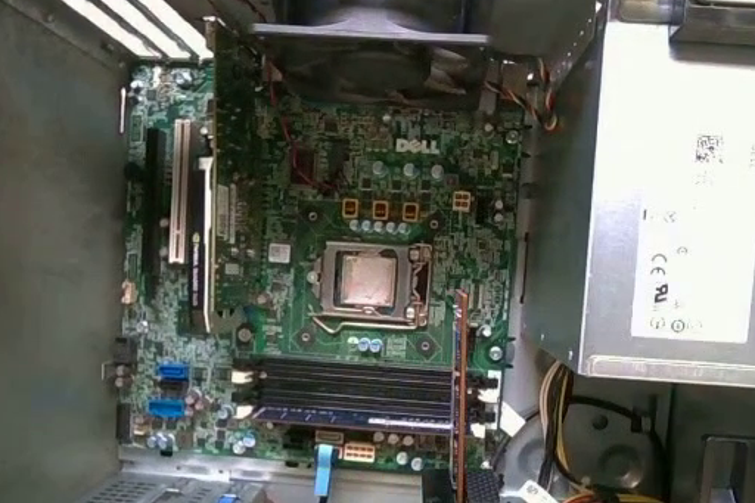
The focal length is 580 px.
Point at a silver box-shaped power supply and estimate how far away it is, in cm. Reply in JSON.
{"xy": [676, 220], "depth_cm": 21.2}
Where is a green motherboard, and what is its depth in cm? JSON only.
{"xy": [354, 216], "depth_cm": 35.3}
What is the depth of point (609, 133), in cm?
21.1
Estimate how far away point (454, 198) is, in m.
0.345
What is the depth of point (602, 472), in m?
0.374
